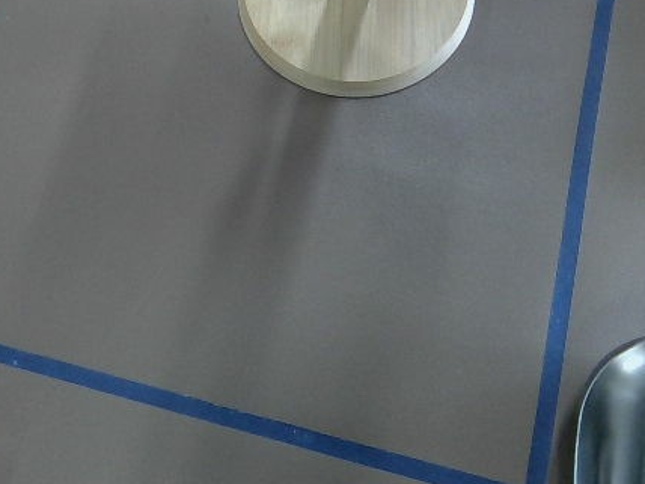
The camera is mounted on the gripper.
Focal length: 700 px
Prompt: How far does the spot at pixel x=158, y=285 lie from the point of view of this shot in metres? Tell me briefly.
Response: Around 0.401 m.

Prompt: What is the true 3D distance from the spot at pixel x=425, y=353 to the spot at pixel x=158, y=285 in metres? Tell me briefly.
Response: Around 0.155 m.

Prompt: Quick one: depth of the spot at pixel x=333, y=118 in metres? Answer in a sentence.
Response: The depth is 0.428 m.

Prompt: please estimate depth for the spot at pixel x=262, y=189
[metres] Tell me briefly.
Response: Approximately 0.416 m.

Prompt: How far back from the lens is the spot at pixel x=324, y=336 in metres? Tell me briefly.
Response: 0.395 m, roughly.

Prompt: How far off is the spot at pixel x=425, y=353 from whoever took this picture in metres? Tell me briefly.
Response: Roughly 0.393 m from the viewpoint.

